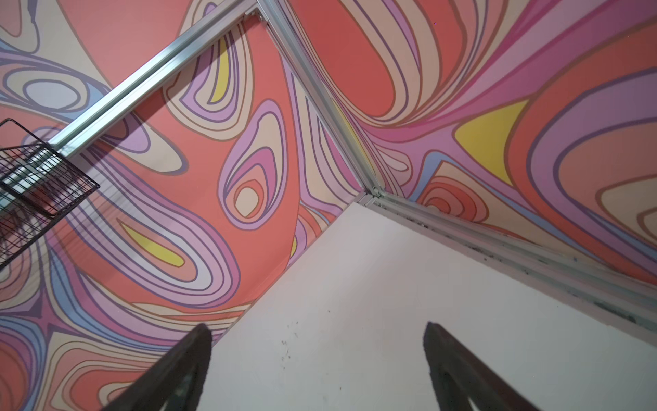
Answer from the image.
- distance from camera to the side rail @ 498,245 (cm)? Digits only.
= 35.0
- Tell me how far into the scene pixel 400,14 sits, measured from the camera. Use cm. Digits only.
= 24.6
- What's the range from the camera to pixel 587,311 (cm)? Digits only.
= 22.6
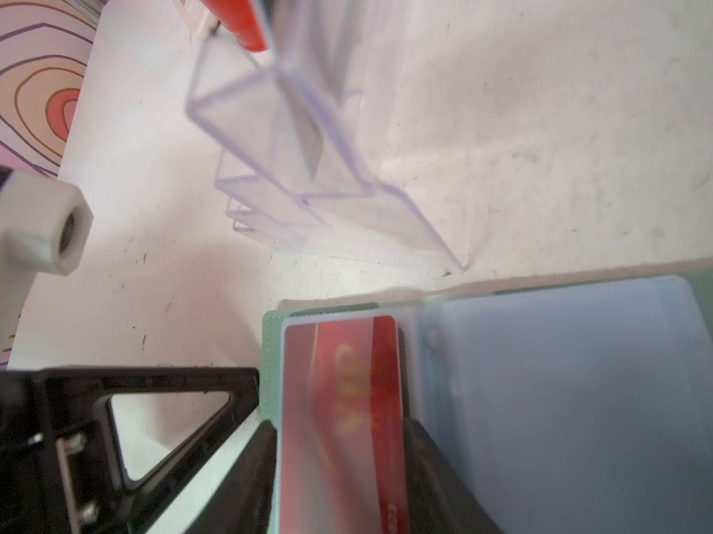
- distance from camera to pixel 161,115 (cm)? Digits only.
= 26.4
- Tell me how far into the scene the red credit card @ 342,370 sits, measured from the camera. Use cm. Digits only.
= 11.6
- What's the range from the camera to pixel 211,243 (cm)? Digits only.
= 18.7
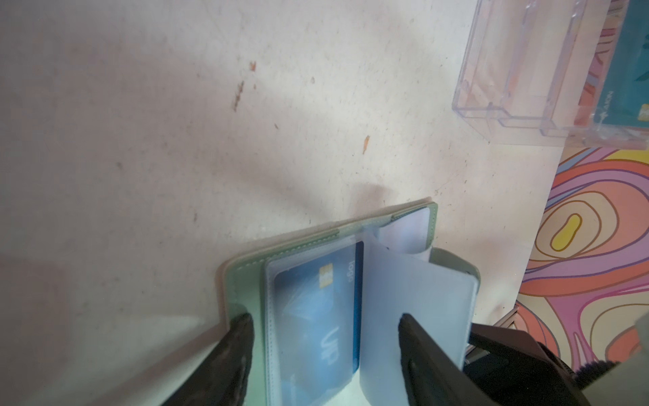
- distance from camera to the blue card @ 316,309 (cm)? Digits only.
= 12.0
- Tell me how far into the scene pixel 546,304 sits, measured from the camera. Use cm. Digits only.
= 57.4
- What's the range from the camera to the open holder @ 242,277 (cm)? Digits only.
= 9.5
